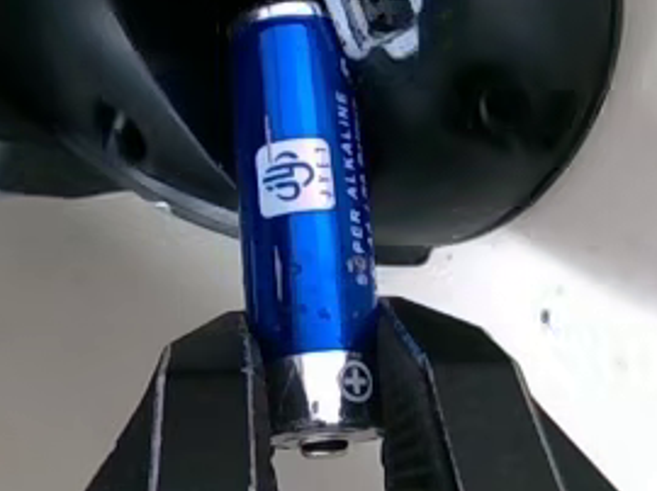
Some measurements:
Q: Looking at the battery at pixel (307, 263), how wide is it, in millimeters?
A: 14 mm
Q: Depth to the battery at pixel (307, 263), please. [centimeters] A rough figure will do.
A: 10 cm
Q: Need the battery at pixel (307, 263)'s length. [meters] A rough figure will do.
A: 0.05 m
